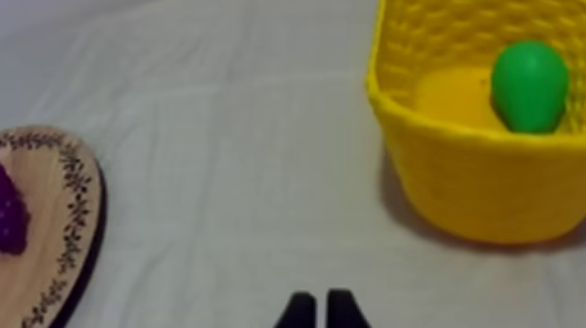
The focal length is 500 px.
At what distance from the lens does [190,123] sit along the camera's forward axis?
425 mm

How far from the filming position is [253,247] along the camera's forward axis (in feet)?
1.063

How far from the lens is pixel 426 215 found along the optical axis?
1.005ft

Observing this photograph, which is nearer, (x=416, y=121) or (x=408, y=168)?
(x=416, y=121)

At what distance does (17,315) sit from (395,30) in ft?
1.152

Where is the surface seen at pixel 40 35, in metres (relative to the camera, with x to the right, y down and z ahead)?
(-0.362, -0.186, 0.629)

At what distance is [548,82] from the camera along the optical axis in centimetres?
33.1

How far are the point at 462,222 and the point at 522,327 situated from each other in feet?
0.241

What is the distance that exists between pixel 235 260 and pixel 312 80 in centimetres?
19.5

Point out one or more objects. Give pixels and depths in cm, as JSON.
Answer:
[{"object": "green pear", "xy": [530, 85], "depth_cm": 33.4}, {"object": "yellow basket", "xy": [510, 194], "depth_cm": 24.9}]

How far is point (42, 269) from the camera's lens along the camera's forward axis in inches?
12.79

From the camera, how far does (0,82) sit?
1.827 feet

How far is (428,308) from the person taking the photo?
275mm

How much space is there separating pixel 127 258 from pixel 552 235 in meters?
0.284

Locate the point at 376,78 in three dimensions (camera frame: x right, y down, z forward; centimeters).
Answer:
(4.6, -4.8, 27.4)

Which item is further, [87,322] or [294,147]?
[294,147]

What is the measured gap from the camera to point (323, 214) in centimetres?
33.5

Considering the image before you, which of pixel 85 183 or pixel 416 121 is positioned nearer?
pixel 416 121
